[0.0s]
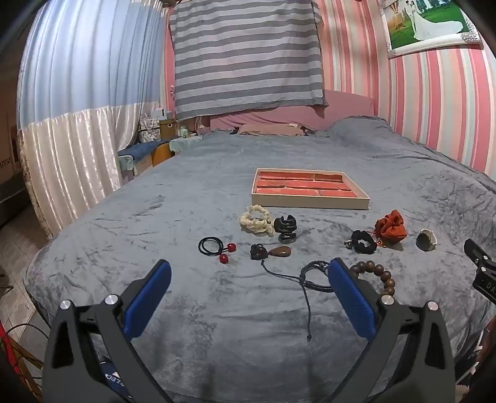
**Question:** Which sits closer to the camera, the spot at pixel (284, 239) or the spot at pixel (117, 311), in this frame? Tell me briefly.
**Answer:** the spot at pixel (117, 311)

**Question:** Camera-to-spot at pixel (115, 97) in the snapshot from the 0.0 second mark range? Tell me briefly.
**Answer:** Estimated at 1.393m.

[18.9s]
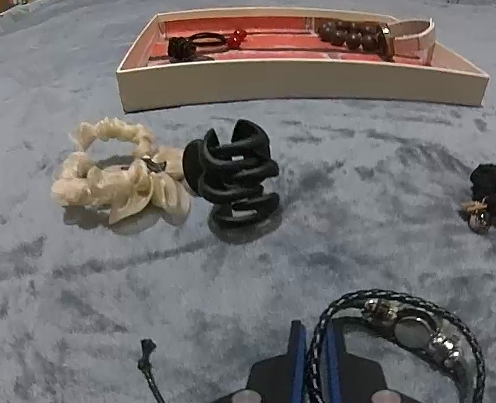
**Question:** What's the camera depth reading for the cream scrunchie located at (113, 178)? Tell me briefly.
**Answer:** Somewhere near 0.174m.

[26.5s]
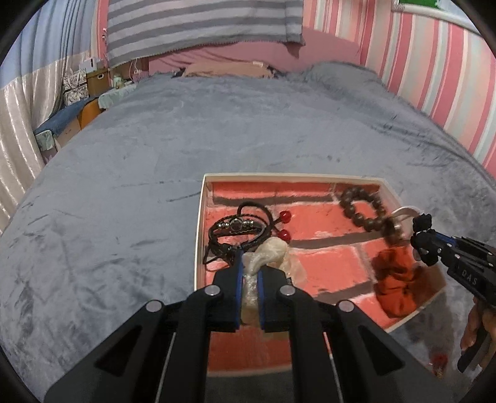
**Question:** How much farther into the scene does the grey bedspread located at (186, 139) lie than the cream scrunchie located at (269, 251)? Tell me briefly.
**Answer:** Roughly 0.284m.

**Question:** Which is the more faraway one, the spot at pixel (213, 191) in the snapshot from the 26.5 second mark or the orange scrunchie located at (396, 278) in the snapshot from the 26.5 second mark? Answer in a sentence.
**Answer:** The spot at pixel (213, 191) in the snapshot from the 26.5 second mark is deeper.

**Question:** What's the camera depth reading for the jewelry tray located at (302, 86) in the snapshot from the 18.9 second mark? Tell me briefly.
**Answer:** Roughly 0.275m from the viewpoint.

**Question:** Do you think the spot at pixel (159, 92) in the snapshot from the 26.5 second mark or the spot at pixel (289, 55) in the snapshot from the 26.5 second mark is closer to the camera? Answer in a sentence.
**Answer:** The spot at pixel (159, 92) in the snapshot from the 26.5 second mark is the nearer one.

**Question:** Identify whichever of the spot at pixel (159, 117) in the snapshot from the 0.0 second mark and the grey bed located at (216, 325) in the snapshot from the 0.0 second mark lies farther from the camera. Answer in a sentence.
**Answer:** That's the spot at pixel (159, 117) in the snapshot from the 0.0 second mark.

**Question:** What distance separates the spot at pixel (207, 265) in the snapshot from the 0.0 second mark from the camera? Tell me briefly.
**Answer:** It's 0.310m away.

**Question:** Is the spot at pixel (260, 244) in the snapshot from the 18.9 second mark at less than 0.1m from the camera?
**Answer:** No

